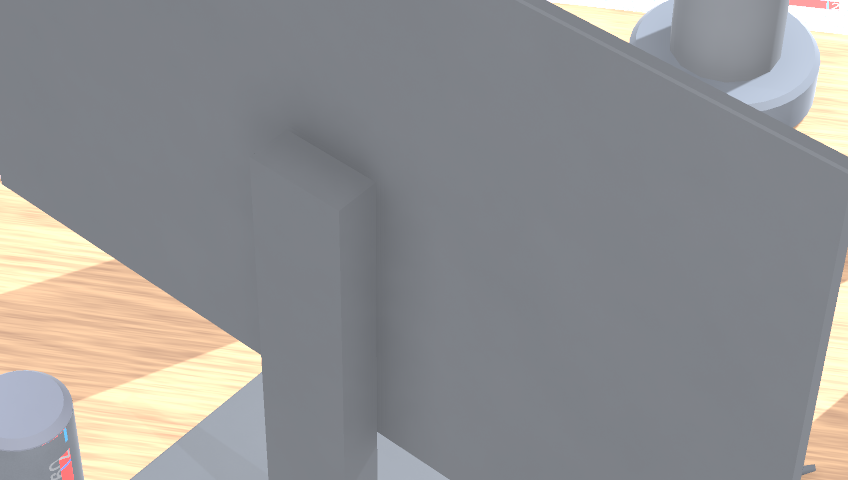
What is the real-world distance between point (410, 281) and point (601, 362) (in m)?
0.112

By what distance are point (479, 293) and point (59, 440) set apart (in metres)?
0.238

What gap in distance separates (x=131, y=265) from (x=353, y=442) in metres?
0.180

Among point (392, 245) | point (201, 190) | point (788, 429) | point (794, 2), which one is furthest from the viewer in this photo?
point (794, 2)

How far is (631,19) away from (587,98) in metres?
0.672

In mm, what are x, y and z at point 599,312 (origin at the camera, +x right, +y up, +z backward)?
(75, -31, -950)

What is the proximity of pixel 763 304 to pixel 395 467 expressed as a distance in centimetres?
40.3

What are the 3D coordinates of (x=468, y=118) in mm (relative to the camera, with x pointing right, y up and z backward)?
(19, 51, -937)

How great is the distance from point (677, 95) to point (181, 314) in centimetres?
55.5

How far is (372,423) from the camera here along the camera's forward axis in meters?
1.118

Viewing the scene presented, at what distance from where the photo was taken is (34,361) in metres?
1.304

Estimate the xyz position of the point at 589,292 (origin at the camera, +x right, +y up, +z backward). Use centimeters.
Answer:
(7.1, -2.2, -94.7)

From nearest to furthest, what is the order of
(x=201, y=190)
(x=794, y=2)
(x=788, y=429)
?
(x=788, y=429) < (x=201, y=190) < (x=794, y=2)

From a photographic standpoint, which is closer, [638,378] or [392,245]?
[638,378]

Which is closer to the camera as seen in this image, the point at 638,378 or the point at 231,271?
the point at 638,378

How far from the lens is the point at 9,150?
1230 millimetres

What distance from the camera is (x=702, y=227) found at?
875 millimetres

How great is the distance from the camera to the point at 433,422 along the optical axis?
3.571ft

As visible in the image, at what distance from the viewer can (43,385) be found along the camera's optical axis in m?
1.111

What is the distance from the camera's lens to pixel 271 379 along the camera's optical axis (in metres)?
1.117

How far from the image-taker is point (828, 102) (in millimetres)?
1479

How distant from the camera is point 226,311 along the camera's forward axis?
116.6cm
